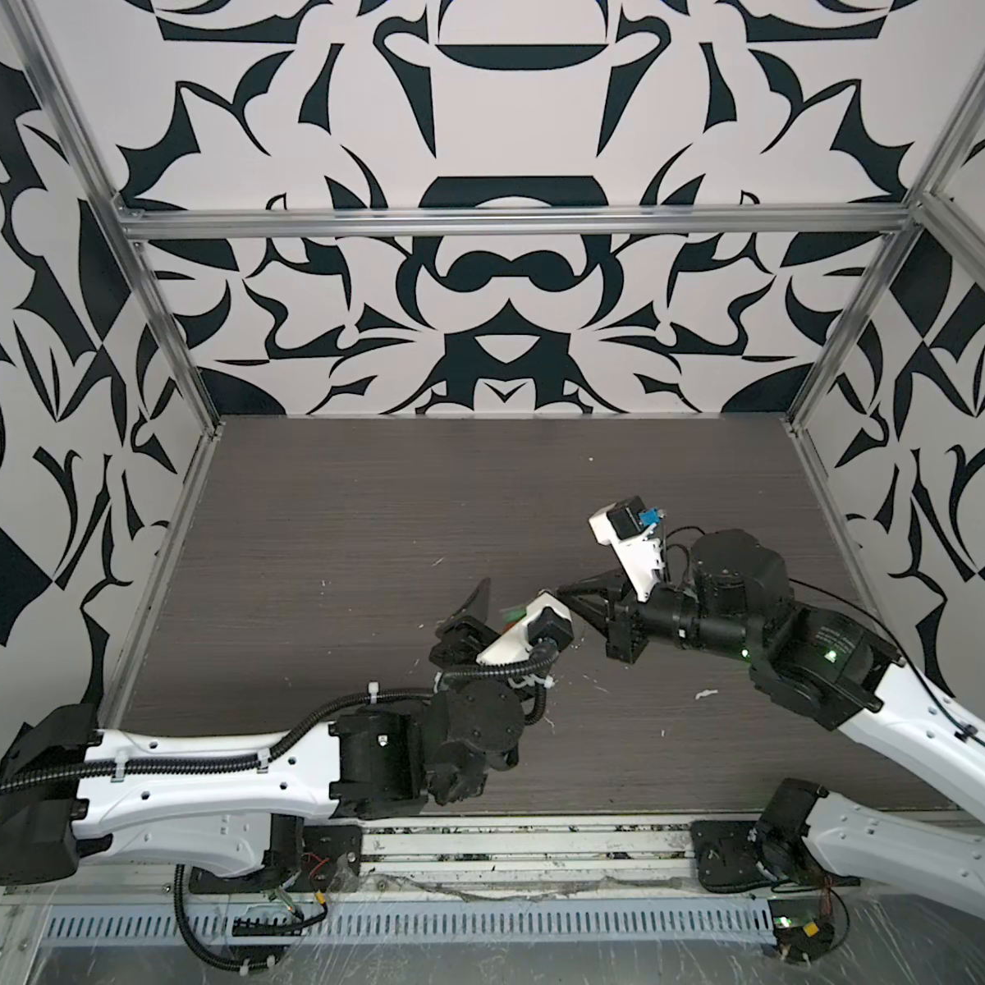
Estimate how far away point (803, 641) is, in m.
0.500
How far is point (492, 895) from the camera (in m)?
0.729
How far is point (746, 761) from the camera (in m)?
0.826
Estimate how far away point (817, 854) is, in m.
0.624
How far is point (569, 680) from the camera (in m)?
0.899
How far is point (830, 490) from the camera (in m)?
1.187
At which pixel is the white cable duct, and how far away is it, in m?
(115, 921), 0.714 m
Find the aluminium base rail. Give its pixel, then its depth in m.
(399, 855), 0.763 m
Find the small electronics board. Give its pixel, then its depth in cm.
(802, 929), 71.0 cm
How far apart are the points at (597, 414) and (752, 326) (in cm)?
32.5
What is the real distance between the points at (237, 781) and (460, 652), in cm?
21.4
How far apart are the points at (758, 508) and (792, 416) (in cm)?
26.9
